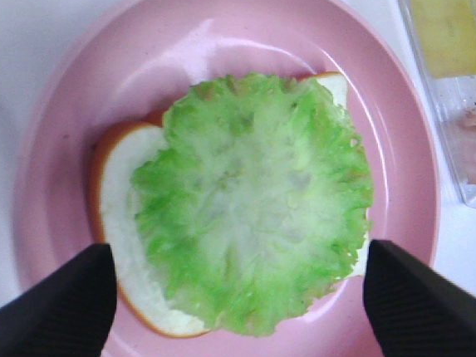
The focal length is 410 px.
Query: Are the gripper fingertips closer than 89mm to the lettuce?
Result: Yes.
